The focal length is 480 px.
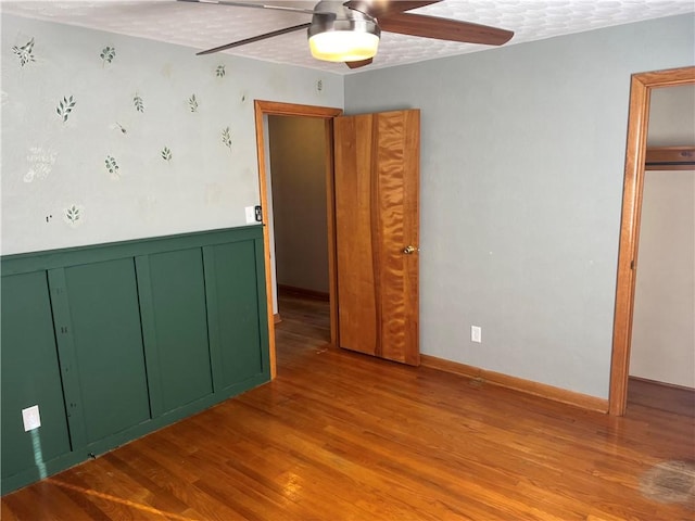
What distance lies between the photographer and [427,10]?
2.32 m

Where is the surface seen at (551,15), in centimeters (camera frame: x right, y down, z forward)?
(106, -128, 252)

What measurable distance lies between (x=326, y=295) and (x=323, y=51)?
4.38m

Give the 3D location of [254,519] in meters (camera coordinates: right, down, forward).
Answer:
(-0.42, 1.18, 2.19)

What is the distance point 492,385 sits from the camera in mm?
3508

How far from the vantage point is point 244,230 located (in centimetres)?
341

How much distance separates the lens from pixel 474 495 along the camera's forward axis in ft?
7.59

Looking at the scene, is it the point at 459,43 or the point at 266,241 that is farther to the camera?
the point at 266,241

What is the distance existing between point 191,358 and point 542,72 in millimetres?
2917

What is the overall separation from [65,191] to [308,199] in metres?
3.55

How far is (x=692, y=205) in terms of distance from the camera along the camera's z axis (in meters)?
3.21

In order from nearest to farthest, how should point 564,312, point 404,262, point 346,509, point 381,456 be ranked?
point 346,509 < point 381,456 < point 564,312 < point 404,262

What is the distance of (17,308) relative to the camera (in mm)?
2375

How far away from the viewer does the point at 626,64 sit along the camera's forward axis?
2.74 metres

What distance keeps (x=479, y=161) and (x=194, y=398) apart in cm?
254

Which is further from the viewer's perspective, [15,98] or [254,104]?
[254,104]

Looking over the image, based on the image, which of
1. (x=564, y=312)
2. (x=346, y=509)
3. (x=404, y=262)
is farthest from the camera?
(x=404, y=262)

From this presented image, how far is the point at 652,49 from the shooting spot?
105 inches

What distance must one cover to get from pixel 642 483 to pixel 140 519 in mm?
2407

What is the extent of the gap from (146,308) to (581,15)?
2933 mm

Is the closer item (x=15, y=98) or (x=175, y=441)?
(x=15, y=98)

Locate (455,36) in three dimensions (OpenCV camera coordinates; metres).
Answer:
(0.47, -0.97, 2.09)

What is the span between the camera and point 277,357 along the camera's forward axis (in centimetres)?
412
